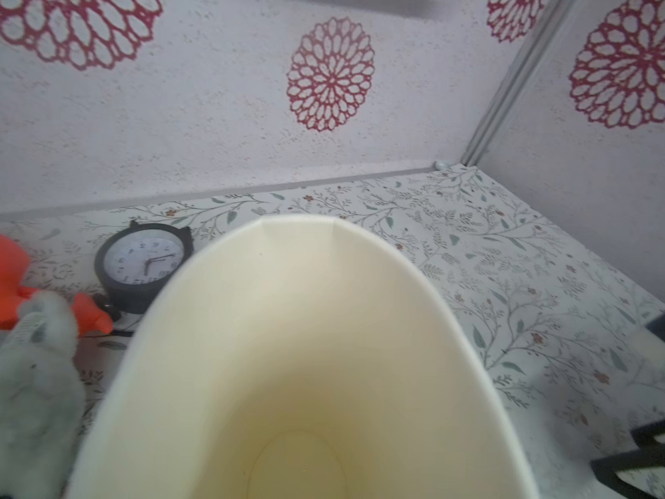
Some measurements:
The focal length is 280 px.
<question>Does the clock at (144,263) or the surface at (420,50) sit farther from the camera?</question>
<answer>The surface at (420,50) is the farther one.</answer>
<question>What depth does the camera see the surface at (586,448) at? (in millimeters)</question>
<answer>The depth is 309 millimeters.</answer>
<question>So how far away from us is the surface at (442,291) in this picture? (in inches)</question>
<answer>The surface at (442,291) sits about 16.3 inches away.</answer>
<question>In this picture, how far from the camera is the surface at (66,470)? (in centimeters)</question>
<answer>19.3 centimeters.</answer>
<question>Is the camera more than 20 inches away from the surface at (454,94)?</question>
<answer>yes</answer>
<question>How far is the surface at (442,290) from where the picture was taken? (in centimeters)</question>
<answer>41.7 centimeters, roughly.</answer>
